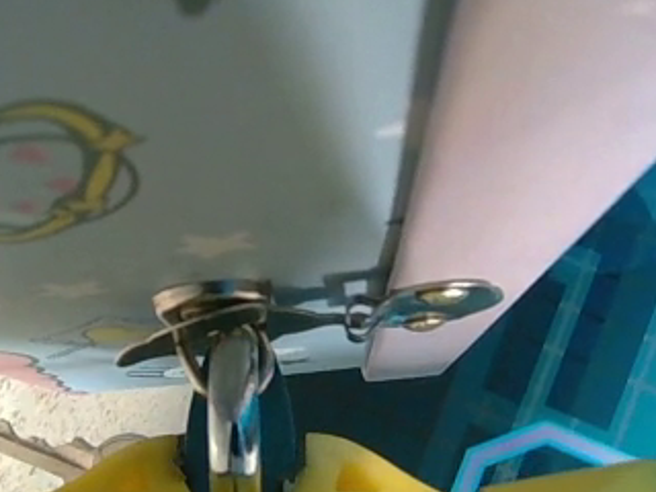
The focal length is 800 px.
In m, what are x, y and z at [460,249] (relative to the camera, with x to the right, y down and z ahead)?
(0.013, 0.000, 0.082)

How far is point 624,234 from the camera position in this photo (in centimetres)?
69.6

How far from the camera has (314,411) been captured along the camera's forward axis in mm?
716

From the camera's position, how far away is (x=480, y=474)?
699mm

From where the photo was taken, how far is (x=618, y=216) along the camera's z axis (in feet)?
2.29

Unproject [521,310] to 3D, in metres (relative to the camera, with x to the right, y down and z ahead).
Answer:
(0.161, 0.053, 0.701)

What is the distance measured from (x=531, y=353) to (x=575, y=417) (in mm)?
60

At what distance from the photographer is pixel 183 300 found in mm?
87

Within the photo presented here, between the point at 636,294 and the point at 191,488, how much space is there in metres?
0.67

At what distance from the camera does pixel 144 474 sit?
8.1 centimetres

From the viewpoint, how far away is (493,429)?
0.70 m

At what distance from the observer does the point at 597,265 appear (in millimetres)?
697

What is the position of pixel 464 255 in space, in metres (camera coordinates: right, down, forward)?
(0.014, 0.001, 0.084)

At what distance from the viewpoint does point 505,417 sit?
2.291 ft

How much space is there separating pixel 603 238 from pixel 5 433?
548mm
